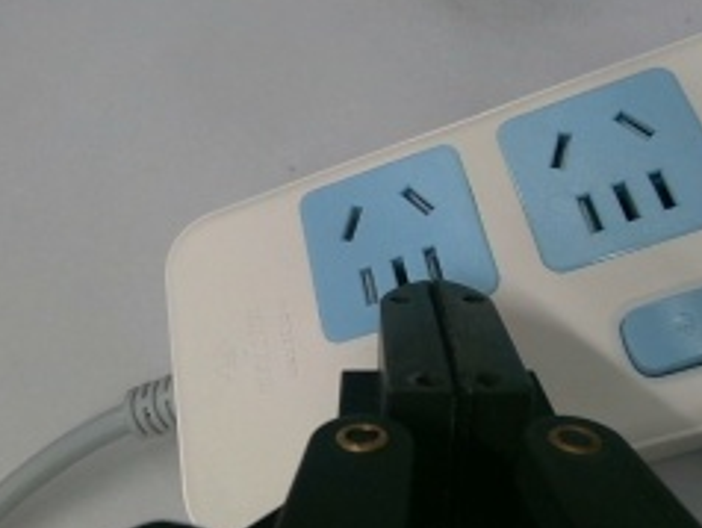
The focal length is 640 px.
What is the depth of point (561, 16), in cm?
16.5
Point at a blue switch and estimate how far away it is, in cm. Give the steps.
Location: (685, 331)
Edges: (676, 297), (697, 365)
Apparent span = √((697 - 676)² + (365 - 297)²) = 71 px
Real span ≈ 1.1 cm
Depth = focal length · real span / apparent span = 640 · 1.1 / 71 = 9.9 cm
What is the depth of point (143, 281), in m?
0.176
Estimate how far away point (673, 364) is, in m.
0.099
